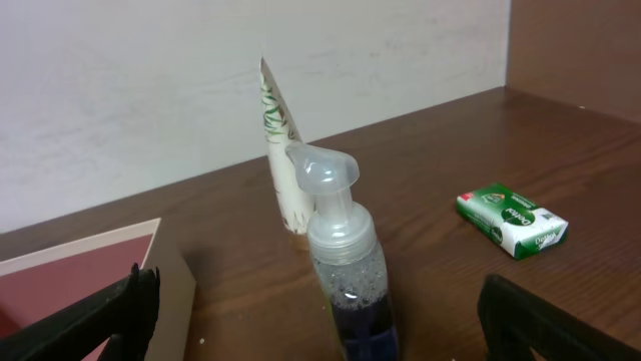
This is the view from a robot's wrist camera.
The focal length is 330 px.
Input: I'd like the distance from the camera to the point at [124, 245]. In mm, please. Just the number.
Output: 317
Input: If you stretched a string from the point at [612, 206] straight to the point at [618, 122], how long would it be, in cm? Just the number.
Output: 22.1
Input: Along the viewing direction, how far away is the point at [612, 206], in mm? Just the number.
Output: 332
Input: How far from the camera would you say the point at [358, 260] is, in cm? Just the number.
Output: 18.2
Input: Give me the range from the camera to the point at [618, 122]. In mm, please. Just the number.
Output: 469
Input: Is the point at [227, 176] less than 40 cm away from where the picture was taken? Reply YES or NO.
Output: NO
